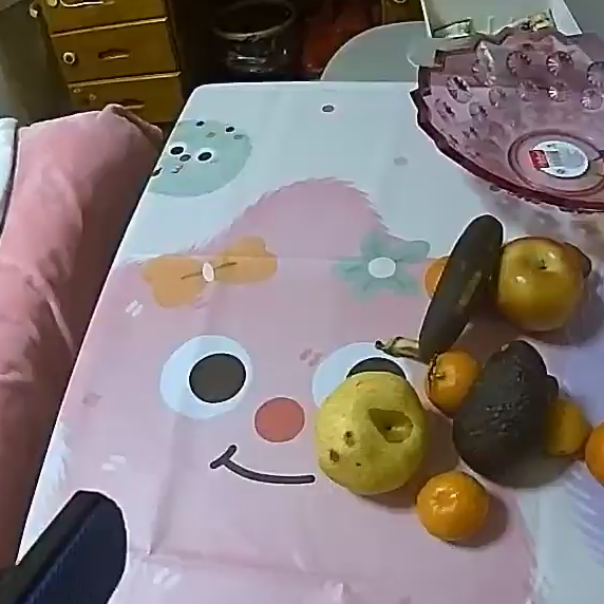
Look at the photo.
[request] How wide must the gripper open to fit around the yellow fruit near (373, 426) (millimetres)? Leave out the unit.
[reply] 64
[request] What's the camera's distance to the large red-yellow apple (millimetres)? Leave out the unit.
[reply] 422
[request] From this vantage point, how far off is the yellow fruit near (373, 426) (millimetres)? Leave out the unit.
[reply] 361
